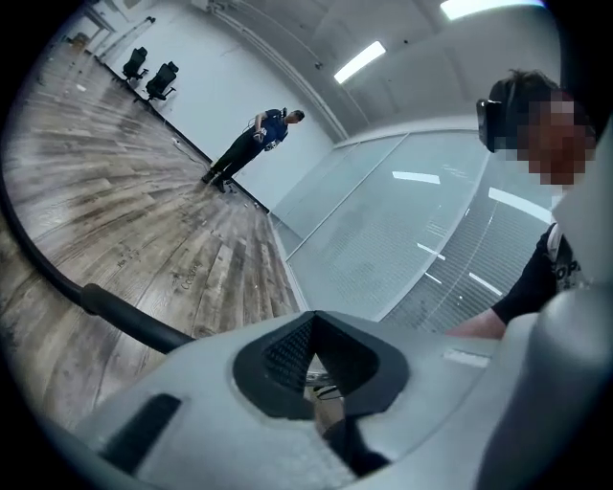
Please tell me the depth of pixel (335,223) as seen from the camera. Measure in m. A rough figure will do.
1.44 metres
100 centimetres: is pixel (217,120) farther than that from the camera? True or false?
true
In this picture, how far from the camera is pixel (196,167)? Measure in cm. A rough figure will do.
166 centimetres
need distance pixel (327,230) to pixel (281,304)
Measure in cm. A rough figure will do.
86 centimetres
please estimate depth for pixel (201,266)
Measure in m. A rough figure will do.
0.61 metres
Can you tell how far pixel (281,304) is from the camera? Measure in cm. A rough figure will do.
91 centimetres
